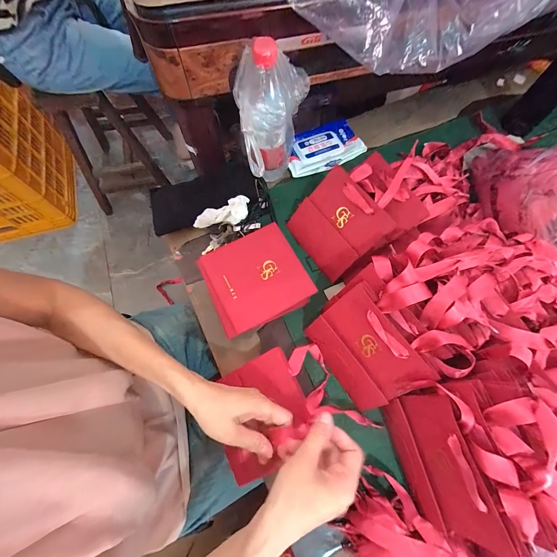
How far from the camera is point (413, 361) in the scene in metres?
0.316

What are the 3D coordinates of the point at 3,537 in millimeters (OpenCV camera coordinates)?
(-186, 175, 182)

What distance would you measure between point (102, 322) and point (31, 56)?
2.194ft

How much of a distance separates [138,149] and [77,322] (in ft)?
2.508

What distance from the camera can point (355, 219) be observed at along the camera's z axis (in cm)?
42.5

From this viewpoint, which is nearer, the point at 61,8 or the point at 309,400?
the point at 309,400

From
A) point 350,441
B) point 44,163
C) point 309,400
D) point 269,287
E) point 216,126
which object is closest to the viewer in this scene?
point 350,441

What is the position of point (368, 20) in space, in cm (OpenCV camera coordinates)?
(10.9, -31.2, 32.4)

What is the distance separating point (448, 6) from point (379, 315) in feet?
1.323

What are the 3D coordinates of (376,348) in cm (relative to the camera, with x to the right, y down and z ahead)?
(12.7, 9.2, 35.0)

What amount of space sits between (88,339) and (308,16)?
488 mm

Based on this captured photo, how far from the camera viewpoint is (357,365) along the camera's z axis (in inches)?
14.64

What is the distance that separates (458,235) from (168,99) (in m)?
0.468

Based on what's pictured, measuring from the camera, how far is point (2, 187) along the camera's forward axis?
0.816 metres

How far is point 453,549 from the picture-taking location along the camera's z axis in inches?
11.72

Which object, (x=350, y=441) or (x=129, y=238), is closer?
(x=350, y=441)

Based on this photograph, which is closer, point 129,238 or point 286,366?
point 286,366

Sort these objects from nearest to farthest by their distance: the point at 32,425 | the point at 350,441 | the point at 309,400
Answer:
the point at 32,425
the point at 350,441
the point at 309,400

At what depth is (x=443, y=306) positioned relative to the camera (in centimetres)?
29.8

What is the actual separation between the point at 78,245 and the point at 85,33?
65.1 centimetres

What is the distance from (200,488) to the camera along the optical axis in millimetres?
415

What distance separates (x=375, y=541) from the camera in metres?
0.311

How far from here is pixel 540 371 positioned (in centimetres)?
30.4
